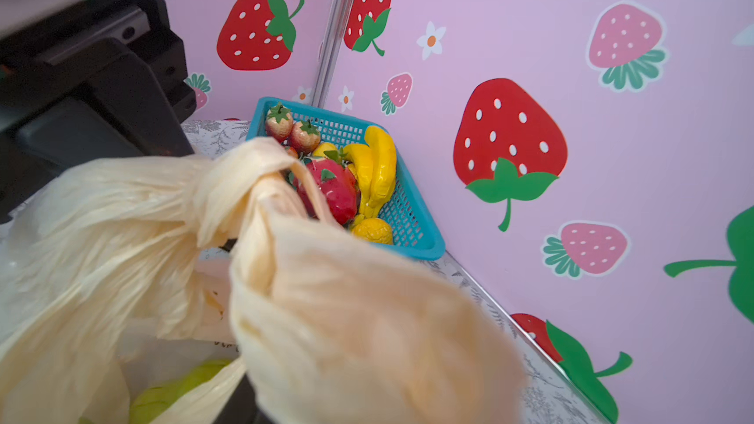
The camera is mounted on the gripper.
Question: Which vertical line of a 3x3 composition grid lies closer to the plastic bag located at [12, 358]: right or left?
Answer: left

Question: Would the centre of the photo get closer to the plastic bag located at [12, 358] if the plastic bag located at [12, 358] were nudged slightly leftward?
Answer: no

